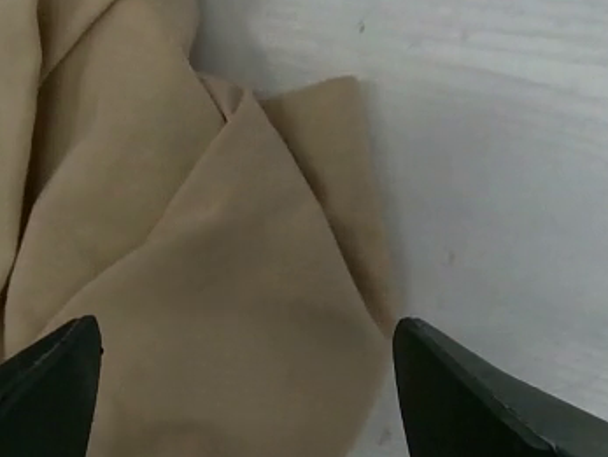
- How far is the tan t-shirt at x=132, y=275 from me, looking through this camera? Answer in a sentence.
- The tan t-shirt at x=132, y=275 lies at roughly 20.7 centimetres from the camera.
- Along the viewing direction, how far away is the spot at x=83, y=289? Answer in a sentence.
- Seen from the camera, the spot at x=83, y=289 lies at a depth of 21.0 centimetres.
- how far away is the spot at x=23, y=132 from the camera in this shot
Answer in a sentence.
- Relative to the camera, the spot at x=23, y=132 sits at a depth of 21.2 centimetres.
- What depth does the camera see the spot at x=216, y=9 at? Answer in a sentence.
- The distance between the lens and the spot at x=216, y=9 is 22.0 centimetres.
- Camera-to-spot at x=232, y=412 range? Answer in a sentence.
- The photo places the spot at x=232, y=412 at a depth of 21.7 centimetres.
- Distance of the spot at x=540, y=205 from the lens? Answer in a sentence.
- The spot at x=540, y=205 sits 20.9 centimetres from the camera.
